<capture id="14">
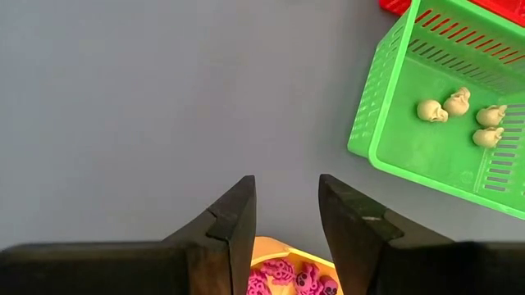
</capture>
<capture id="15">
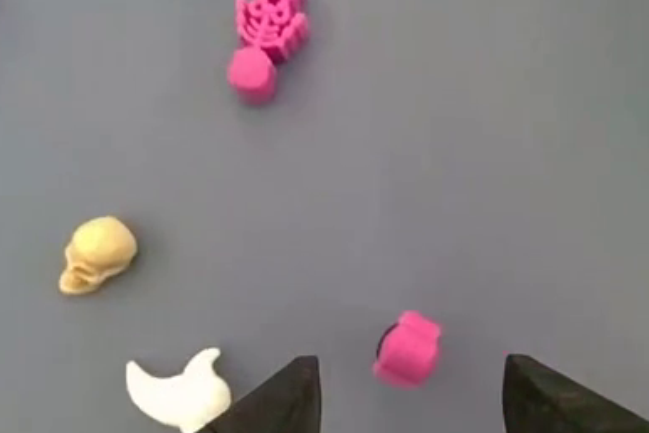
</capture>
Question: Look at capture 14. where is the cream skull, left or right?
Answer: right

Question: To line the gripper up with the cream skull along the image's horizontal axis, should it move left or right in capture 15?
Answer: left

